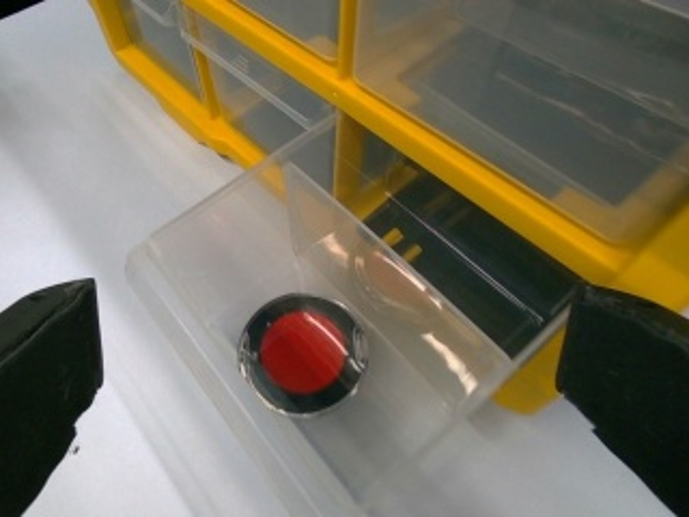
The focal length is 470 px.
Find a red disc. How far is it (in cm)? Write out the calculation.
Pixel: (302, 350)
Opposite edges: (261, 352), (345, 352)
Apparent span = 345 - 261 = 84 px
Actual span ≈ 4.0 cm
Depth = focal length * actual span / apparent span = 470 * 4.0 / 84 = 22.4 cm
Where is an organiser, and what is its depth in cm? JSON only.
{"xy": [582, 91], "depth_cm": 12.2}
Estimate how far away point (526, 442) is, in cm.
22.1
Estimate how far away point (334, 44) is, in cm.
18.6
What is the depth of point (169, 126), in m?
0.360
